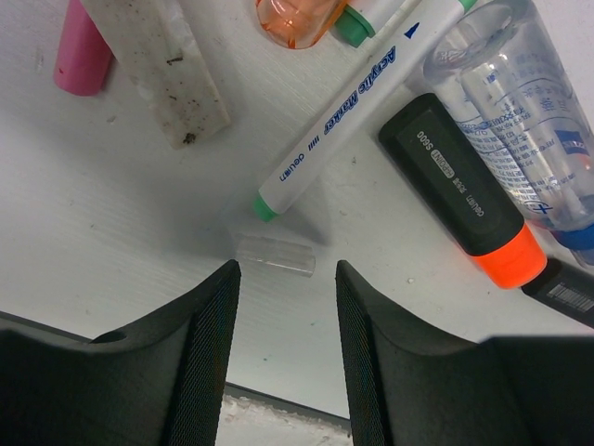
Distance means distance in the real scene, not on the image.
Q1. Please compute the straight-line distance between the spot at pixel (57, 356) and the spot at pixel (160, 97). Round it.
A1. 3 in

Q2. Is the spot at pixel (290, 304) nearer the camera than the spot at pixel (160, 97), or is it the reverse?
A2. The spot at pixel (160, 97)

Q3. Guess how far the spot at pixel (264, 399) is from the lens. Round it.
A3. 9 in

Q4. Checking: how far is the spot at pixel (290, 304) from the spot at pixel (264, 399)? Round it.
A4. 3 in

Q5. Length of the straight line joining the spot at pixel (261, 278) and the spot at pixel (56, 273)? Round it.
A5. 3 in

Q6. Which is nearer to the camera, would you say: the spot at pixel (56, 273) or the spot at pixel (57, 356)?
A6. The spot at pixel (57, 356)

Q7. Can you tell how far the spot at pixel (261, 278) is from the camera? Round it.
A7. 6 in

